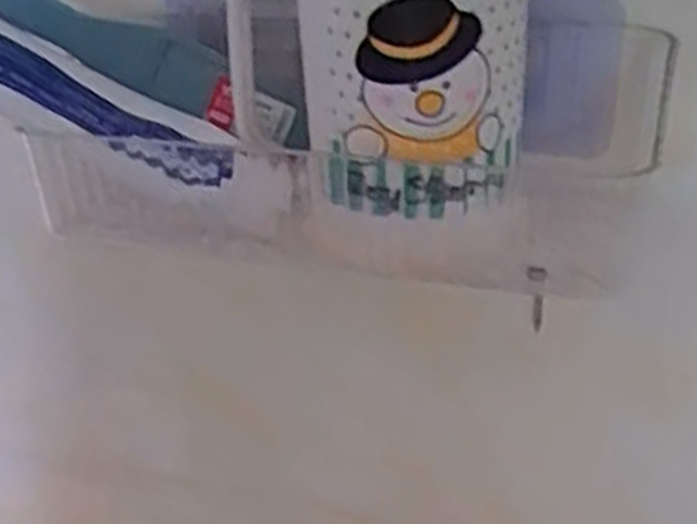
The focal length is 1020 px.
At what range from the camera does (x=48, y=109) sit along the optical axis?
0.39 metres

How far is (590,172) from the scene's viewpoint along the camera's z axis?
42.1cm

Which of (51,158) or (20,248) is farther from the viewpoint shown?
(20,248)

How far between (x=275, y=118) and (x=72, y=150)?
8.6 centimetres

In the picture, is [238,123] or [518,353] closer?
[238,123]

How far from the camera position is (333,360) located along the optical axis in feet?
1.71

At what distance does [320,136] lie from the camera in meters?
0.37

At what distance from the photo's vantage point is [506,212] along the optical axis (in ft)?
1.17

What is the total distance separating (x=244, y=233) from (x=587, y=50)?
15.5cm

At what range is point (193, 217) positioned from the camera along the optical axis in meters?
0.39

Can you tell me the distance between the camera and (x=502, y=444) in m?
0.51

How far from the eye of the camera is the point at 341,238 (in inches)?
14.84

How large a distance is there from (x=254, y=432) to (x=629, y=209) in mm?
245

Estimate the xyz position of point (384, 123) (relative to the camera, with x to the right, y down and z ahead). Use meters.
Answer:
(0.012, -0.048, 0.352)

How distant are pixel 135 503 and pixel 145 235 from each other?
0.26 m

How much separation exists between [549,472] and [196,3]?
28.1 cm

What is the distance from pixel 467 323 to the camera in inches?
18.64

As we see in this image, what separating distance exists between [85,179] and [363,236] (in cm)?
11.3

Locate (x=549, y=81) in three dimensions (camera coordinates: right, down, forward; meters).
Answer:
(0.083, -0.074, 0.421)

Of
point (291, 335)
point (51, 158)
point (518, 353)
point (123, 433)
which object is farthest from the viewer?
point (123, 433)

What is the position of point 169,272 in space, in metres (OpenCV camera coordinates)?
(-0.092, 0.005, 0.528)

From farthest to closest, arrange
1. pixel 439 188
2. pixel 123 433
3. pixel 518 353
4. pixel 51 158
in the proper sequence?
pixel 123 433
pixel 518 353
pixel 51 158
pixel 439 188
